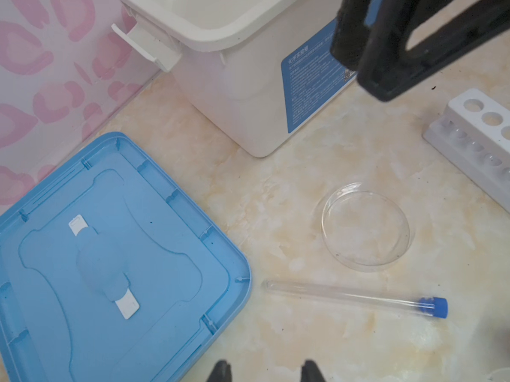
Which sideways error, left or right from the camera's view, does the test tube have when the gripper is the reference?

right

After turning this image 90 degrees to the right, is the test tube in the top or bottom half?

bottom

